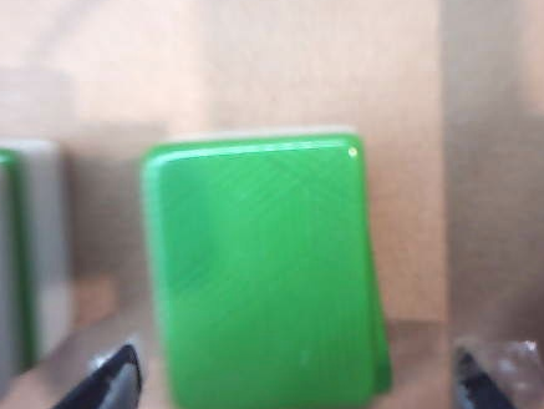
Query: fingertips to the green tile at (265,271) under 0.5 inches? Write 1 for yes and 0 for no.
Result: 0
